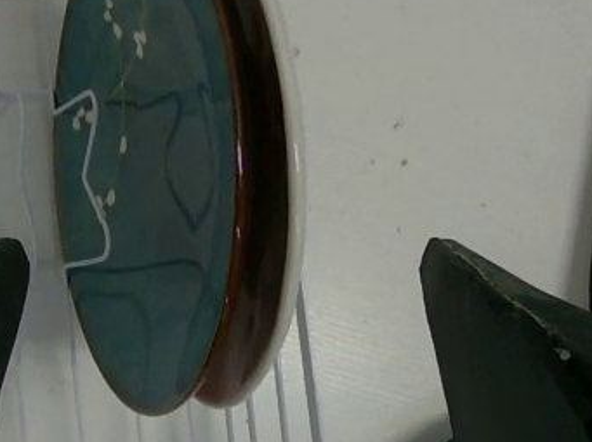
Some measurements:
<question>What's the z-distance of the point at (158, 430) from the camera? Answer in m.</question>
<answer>About 0.392m</answer>
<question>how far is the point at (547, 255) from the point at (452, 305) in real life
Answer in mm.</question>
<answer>About 412mm</answer>
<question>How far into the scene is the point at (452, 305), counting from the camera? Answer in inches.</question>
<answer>About 5.1in</answer>
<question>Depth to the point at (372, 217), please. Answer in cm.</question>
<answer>About 45.8cm</answer>
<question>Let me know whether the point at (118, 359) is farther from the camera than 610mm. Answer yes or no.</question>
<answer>No</answer>
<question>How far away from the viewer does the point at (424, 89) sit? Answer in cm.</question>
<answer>About 48.3cm</answer>
